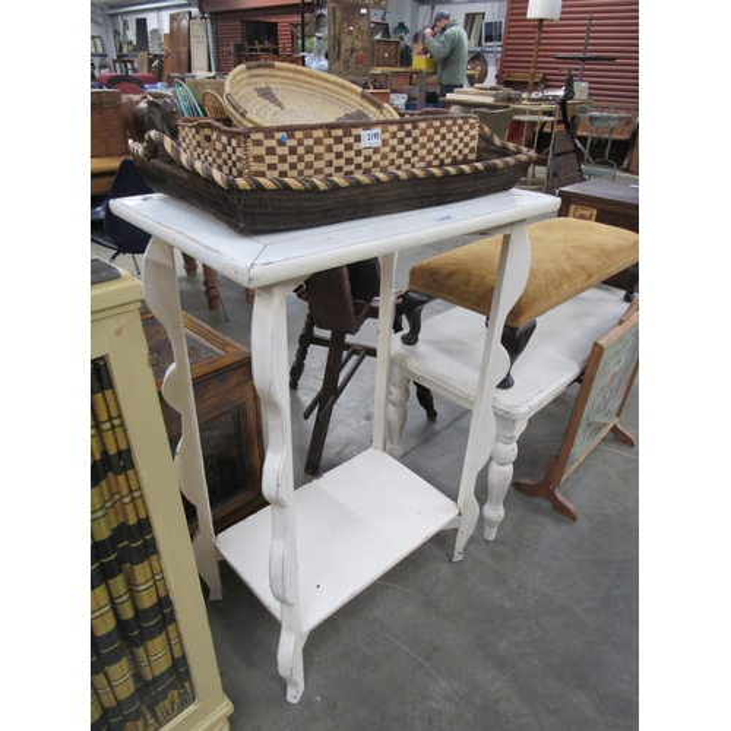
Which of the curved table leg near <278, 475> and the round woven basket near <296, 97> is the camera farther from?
the round woven basket
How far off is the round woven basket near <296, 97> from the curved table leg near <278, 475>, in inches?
23.3 inches
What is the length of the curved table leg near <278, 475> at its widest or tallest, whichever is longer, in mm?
561 millimeters
